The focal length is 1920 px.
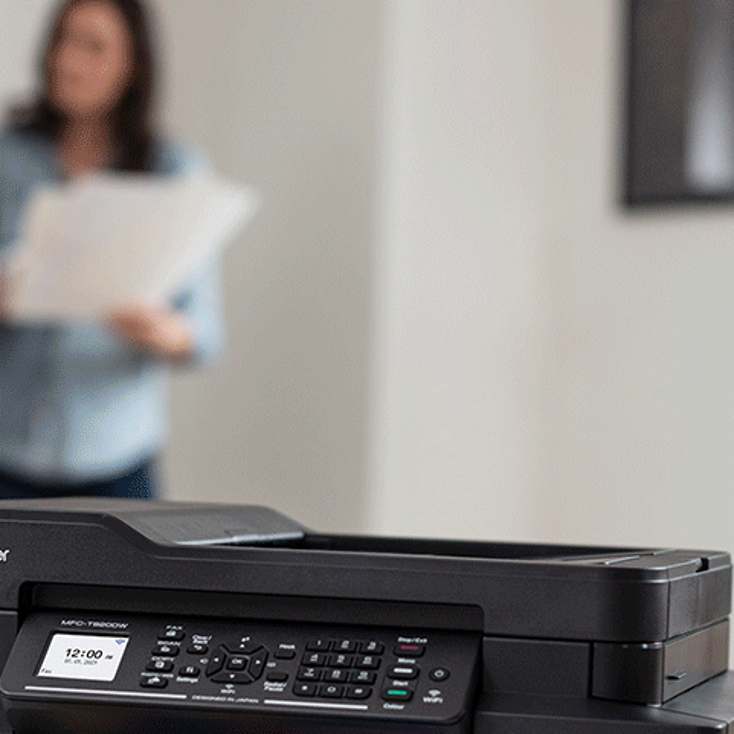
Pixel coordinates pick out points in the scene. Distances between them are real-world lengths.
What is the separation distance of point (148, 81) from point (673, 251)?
1.16 metres

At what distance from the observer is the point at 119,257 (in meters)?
2.92

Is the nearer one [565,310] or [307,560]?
[307,560]

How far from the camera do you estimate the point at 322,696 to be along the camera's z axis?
1074mm

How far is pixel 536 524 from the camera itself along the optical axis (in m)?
3.96

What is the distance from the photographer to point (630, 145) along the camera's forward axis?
384 centimetres

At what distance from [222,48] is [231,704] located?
315 centimetres

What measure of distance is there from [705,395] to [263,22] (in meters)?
1.20

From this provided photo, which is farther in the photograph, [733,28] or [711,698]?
[733,28]

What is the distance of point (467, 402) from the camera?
3827mm

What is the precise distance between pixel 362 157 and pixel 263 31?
44 cm

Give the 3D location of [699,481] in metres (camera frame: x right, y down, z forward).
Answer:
(0.65, 0.22, 3.71)

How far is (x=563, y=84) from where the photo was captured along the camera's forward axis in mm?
3981

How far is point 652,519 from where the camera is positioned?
3.80 metres

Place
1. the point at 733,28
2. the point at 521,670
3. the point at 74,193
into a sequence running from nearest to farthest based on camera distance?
the point at 521,670 < the point at 74,193 < the point at 733,28

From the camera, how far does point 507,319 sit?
3891mm

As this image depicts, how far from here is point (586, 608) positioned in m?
1.08

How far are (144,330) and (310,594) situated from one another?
1926mm

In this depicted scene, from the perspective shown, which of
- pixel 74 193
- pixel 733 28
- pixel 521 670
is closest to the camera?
pixel 521 670

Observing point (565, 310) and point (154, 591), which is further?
point (565, 310)

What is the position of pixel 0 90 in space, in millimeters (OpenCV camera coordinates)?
(-796, -600, 4186)

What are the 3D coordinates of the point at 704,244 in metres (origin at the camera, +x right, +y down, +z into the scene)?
(0.65, -0.24, 3.71)

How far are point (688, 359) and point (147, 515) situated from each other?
264 cm
